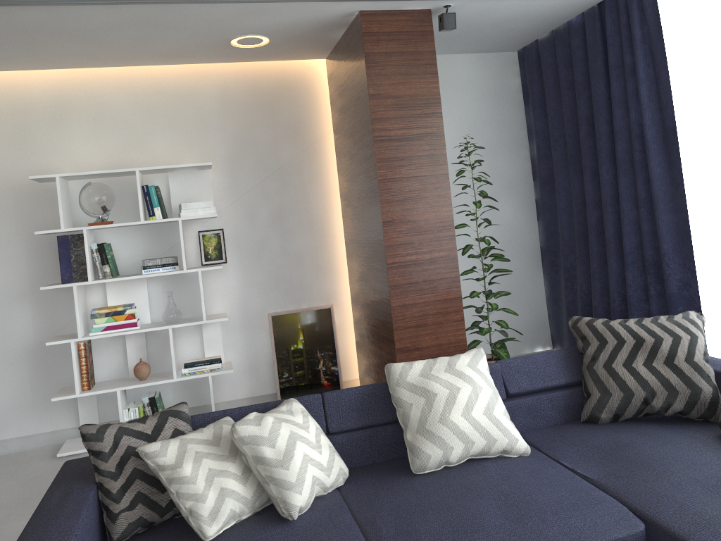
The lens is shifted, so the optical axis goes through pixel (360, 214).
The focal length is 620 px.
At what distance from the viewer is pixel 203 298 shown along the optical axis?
4.30 m

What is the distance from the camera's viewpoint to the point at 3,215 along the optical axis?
13.9 ft

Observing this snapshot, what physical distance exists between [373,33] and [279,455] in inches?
97.6

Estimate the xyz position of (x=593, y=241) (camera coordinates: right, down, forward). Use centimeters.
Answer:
(162, 18, 434)

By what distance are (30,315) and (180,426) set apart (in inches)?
96.8

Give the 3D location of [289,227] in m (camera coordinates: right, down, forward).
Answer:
(-0.54, 0.09, 4.71)

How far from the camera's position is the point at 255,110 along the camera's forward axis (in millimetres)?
4678

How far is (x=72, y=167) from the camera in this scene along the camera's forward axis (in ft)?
14.3

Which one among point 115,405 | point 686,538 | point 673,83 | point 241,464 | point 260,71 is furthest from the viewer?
point 260,71

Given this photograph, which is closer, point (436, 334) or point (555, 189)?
point (436, 334)

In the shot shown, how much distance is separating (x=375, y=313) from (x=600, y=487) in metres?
2.02

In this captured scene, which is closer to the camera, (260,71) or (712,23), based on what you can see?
(712,23)

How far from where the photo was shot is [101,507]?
6.96ft

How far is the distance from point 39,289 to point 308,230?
1908mm

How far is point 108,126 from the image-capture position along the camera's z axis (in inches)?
174

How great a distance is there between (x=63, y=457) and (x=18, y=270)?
1277mm

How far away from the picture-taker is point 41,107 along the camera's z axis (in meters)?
4.31

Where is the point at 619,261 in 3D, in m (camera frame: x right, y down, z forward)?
(1.73, 0.31, 4.15)

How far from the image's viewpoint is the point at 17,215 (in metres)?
4.25

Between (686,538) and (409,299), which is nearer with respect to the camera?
(686,538)

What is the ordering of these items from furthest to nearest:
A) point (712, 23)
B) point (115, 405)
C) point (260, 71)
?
point (260, 71) → point (115, 405) → point (712, 23)

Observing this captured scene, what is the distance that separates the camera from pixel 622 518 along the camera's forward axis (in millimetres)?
1959

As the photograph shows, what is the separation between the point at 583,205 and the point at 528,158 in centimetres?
75
